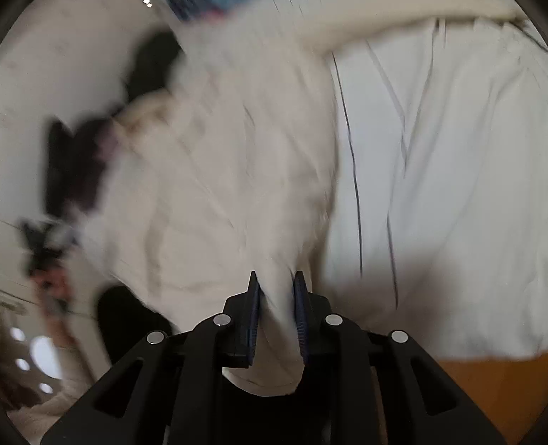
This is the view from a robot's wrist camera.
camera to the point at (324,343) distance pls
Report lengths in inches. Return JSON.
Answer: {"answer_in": 2.6}
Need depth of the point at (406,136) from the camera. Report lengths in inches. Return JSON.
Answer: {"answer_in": 5.6}
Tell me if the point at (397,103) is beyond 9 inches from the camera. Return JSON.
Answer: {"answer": false}
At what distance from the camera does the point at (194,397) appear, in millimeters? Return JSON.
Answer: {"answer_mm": 42}
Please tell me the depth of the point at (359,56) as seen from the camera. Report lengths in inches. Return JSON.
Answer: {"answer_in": 7.9}
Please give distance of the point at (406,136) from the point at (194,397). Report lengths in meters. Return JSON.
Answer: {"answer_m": 0.200}
